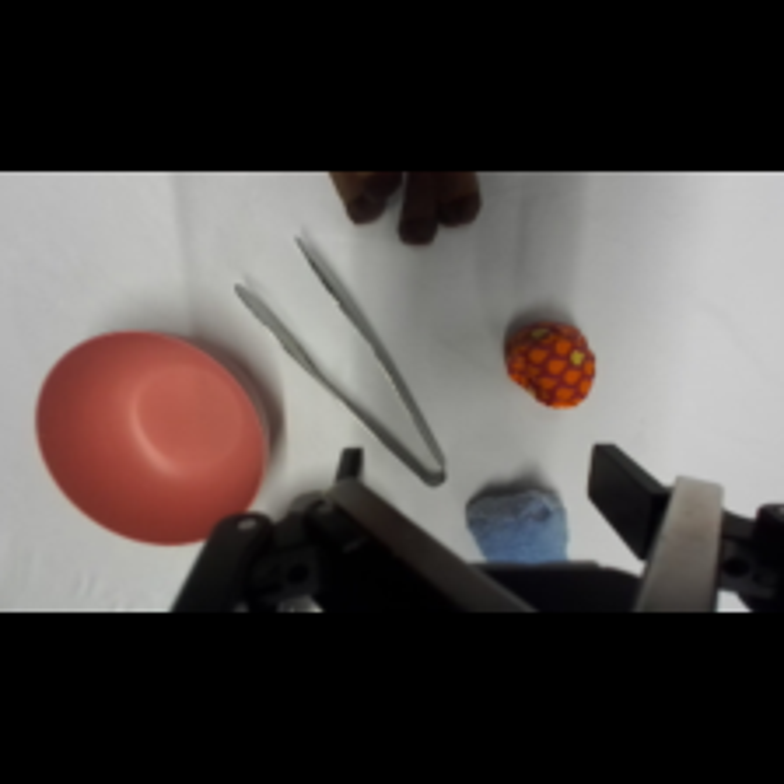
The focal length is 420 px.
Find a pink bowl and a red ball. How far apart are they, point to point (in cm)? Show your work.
Pink bowl: at (152, 435), depth ~ 37.7 cm
Red ball: at (551, 362), depth ~ 29.7 cm
Difference across the image ~ 33.1 cm
Depth difference = 37.7 - 29.7 = 8.0 cm
Total distance = sqrt(difference across the image**2 + depth difference**2) = sqrt(33.1**2 + 8.0**2) = 34.1 cm
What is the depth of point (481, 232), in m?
0.32
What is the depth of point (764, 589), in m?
0.10
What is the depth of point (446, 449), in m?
0.38
